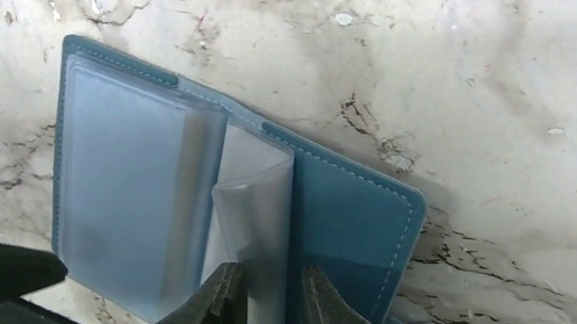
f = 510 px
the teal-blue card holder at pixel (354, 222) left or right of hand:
right
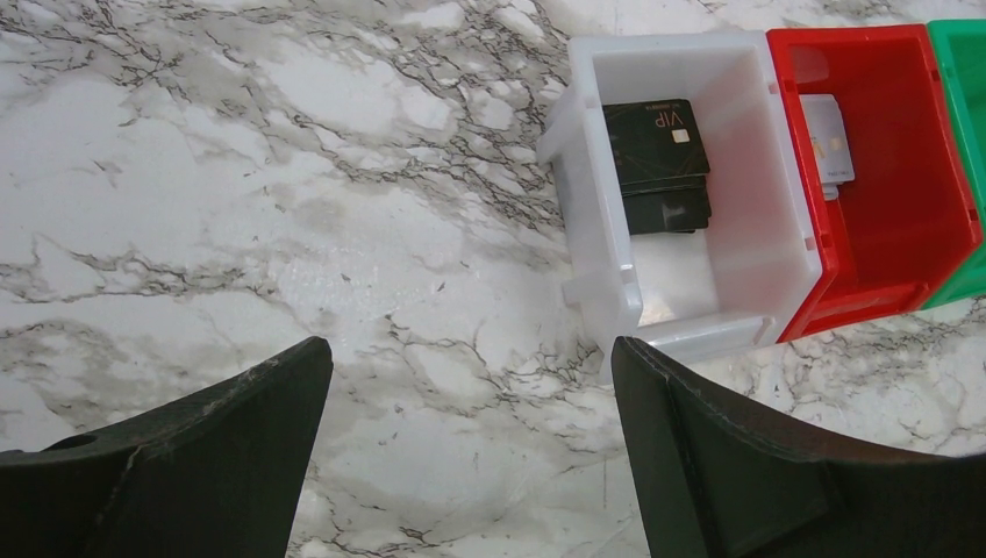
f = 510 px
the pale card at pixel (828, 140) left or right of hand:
right
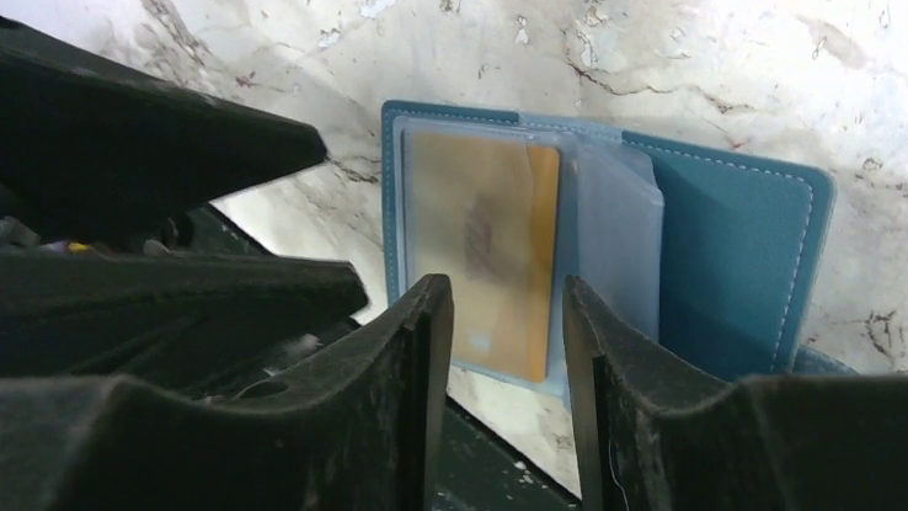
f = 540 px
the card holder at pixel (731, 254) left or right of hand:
right
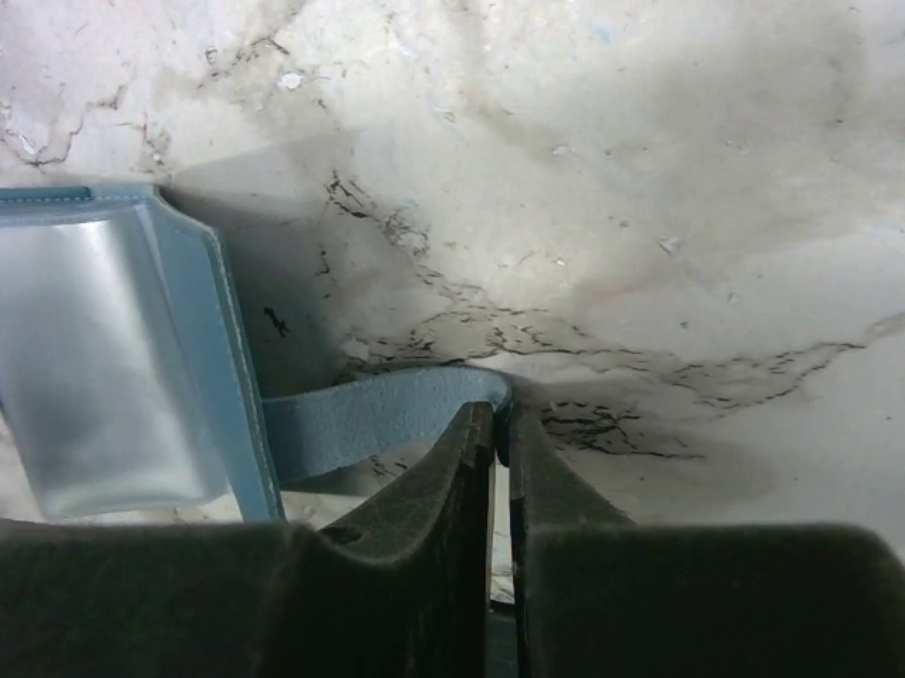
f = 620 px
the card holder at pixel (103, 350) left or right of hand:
left
